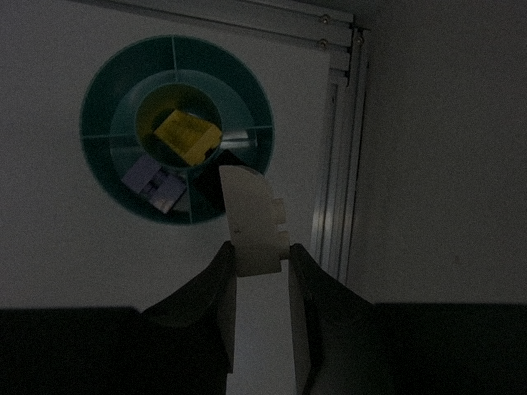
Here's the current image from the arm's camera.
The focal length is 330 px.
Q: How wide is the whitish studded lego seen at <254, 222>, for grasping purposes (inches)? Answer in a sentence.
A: Width-wise, the whitish studded lego seen at <254, 222> comes in at 0.9 inches.
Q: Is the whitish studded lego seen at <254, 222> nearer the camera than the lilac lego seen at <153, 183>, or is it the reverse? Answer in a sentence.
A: Of the whitish studded lego seen at <254, 222> and the lilac lego seen at <153, 183>, nearest the camera position is the whitish studded lego.
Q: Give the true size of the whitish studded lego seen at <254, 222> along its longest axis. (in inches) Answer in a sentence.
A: Judging from the image, the whitish studded lego seen at <254, 222> is about 1.8 inches long.
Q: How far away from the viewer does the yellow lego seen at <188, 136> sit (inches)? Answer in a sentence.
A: The camera is separated from the yellow lego seen at <188, 136> by 9.5 inches.
